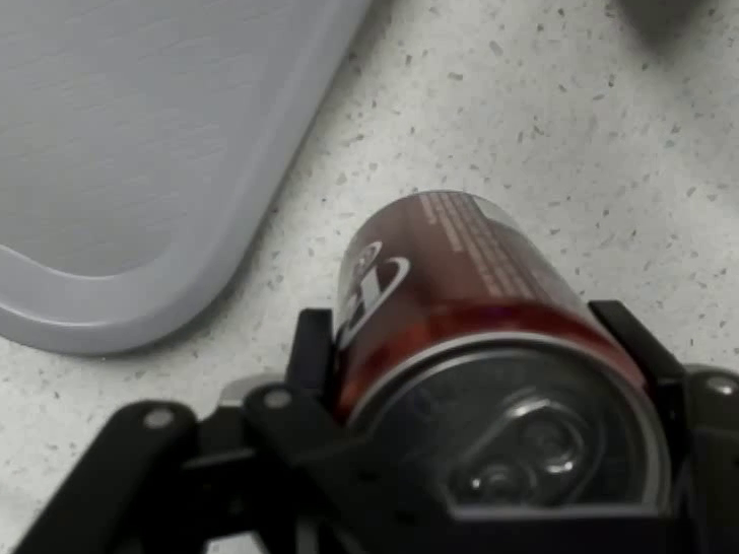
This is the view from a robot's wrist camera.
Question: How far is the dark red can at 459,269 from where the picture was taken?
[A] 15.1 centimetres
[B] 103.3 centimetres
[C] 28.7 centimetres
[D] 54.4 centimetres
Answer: A

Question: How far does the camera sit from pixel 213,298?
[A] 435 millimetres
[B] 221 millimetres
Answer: B

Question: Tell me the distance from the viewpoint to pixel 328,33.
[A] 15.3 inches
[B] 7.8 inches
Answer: B

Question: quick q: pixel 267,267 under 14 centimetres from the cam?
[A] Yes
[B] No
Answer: B

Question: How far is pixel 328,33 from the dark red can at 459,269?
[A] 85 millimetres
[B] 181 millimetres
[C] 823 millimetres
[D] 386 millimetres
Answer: A

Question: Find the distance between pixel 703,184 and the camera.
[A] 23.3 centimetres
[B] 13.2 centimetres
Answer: A

